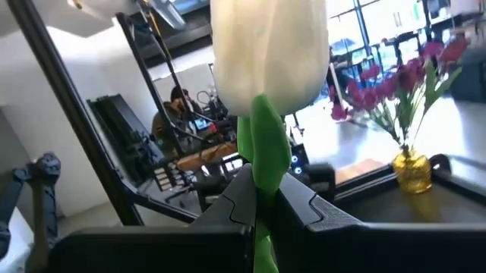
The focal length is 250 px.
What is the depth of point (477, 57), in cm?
270.8
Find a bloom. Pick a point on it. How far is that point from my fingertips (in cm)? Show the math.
Where the fingertips would meet: at (265, 177), depth ≈ 10.9 cm
Bloom: at (270, 44), depth ≈ 8.3 cm
Forward = object depth - fingertip depth = 8.3 - 10.9 = -2.6 cm
Right of the fingertips ≈ -0.1 cm
Down from the fingertips ≈ -4.9 cm
Total distance = √(forward² + right² + down²) = √((-2.6)² + (-0.1)² + (-4.9)²) = 5.5 cm
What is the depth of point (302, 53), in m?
0.08
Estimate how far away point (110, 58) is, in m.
4.03
